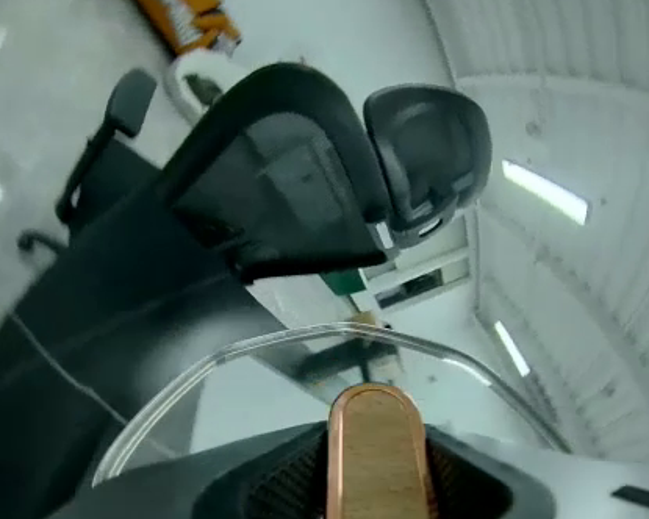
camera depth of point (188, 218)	0.387 metres
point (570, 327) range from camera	1.803 metres
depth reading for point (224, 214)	0.395 metres
